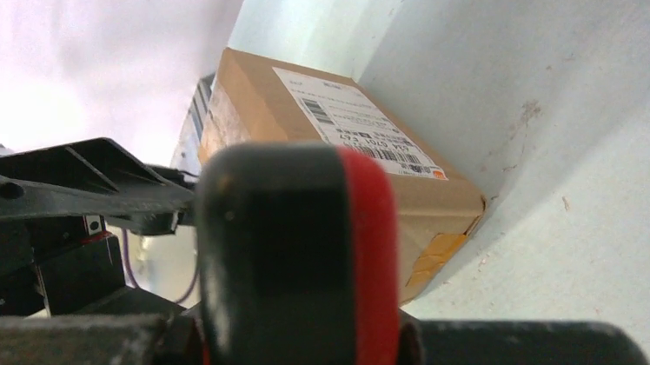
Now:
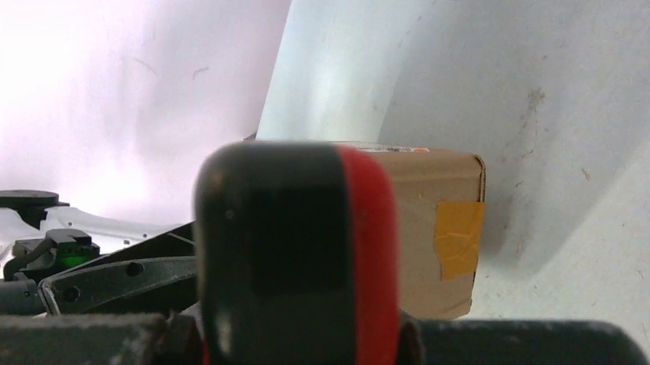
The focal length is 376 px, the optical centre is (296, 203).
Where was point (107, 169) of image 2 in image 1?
[37, 92]
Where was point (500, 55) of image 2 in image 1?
[501, 52]
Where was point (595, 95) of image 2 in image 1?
[593, 122]
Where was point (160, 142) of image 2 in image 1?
[103, 68]
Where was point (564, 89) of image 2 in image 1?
[562, 108]
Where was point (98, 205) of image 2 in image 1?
[25, 131]
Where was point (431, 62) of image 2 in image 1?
[423, 41]
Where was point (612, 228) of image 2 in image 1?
[579, 262]
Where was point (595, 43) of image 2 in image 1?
[606, 65]
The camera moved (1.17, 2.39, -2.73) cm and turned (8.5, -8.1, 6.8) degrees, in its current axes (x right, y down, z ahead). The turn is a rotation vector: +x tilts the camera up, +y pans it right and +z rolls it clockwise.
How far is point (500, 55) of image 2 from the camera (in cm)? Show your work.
Match in image 1: (501, 52)
Lens distortion: small
With the camera's turn undone = (501, 52) rotated by (-8.5, 8.1, -6.8) degrees = (545, 77)
Parallax in x = 545 - 500 = 45 px
Pixels from centre = 545 - 296 = 249 px
Depth = (focal length * move right - pixels from centre * move ahead) / parallax = (376 * 1.17 - 249 * (-2.73)) / 45 = (439.92 - (-679.77)) / 45 = 1119.69 / 45 = 24.9 cm
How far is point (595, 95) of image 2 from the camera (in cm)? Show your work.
Match in image 1: (593, 122)
Lens distortion: small
With the camera's turn undone = (593, 122) rotated by (-8.5, 8.1, -6.8) degrees = (669, 131)
Parallax in x = 669 - 595 = 74 px
Pixels from centre = 669 - 296 = 373 px
Depth = (focal length * move right - pixels from centre * move ahead) / parallax = (376 * 1.17 - 373 * (-2.73)) / 74 = (439.92 - (-1018.29)) / 74 = 1458.21 / 74 = 19.7 cm
